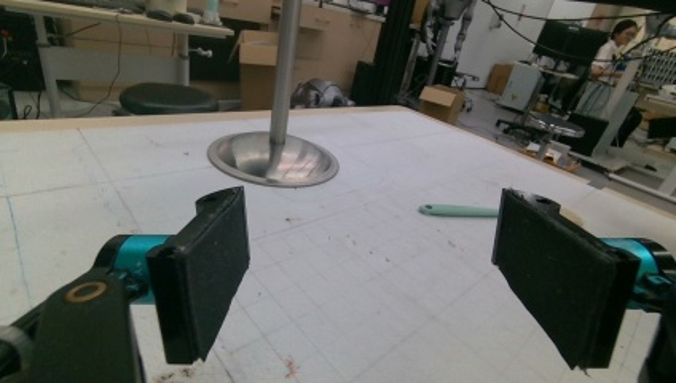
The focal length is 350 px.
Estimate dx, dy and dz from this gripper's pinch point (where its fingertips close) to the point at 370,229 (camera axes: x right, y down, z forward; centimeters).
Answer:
(1.9, 2.6, 19.4)

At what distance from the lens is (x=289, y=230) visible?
281mm

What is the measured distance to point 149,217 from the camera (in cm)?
26.2

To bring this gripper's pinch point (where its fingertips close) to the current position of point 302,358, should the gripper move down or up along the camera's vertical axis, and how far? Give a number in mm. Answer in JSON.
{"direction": "down", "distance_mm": 81}

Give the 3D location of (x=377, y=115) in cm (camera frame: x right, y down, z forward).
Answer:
(7.6, -14.7, 67.2)

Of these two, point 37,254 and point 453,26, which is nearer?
point 37,254

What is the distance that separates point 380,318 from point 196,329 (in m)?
0.168

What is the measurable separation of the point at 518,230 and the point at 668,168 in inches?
175.73

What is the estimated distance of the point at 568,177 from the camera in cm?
55.8

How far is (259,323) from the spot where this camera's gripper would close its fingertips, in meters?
0.121

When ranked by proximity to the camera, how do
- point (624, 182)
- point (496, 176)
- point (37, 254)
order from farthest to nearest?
point (624, 182) → point (496, 176) → point (37, 254)

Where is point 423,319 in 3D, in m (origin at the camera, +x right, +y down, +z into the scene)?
(0.055, 0.083, 0.223)

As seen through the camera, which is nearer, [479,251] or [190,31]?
[479,251]

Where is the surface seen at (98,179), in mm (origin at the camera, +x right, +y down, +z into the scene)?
(-205, -10, 294)

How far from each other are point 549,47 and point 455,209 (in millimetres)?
3751

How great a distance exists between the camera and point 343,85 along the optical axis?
11.059 feet

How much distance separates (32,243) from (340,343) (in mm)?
202

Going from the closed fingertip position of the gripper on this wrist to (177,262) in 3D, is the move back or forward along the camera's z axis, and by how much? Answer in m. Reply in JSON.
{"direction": "back", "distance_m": 0.050}

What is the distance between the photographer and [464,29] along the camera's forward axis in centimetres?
339.3

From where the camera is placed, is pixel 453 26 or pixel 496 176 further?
pixel 453 26

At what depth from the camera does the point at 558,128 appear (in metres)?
1.973

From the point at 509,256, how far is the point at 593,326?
0.105 ft

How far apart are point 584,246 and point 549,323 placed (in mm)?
21

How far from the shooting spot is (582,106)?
321.0 cm

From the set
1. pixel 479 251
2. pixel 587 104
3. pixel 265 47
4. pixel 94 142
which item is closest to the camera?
pixel 479 251

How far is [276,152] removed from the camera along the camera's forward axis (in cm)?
39.3

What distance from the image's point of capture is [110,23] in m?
1.257
